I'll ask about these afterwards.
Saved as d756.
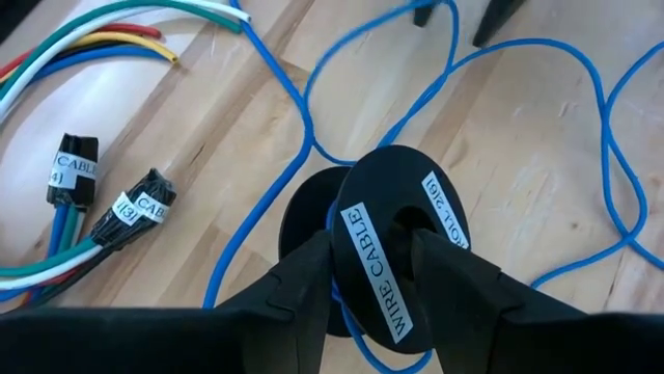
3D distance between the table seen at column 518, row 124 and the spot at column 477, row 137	2.1 cm.
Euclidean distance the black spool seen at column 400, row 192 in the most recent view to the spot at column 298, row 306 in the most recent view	6.0 cm.
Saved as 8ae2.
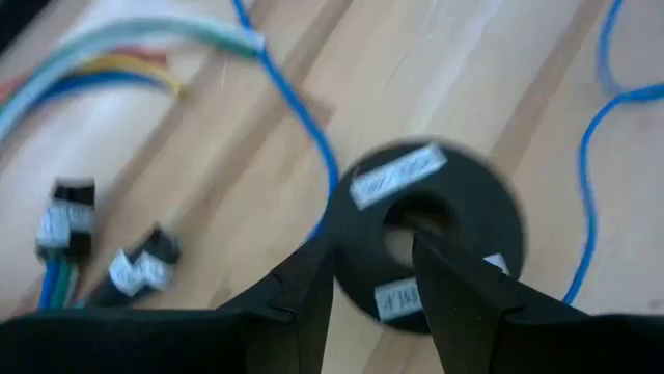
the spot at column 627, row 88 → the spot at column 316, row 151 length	14.7 cm.
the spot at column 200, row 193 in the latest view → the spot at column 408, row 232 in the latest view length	10.5 cm.
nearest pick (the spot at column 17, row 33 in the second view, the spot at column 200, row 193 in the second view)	The spot at column 200, row 193 in the second view.
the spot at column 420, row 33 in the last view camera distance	17.9 cm.
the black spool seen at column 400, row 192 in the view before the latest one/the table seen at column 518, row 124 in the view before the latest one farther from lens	The table.
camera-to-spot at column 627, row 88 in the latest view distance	15.2 cm.
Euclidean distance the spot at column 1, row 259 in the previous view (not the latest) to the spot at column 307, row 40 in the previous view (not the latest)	21.5 cm.
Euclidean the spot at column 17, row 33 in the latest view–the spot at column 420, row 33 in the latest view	26.7 cm.
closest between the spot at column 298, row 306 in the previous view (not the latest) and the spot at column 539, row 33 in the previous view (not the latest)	The spot at column 298, row 306 in the previous view (not the latest).
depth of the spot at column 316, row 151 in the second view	16.7 cm.
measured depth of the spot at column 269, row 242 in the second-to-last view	16.8 cm.
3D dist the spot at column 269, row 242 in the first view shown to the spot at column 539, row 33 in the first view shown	18.3 cm.
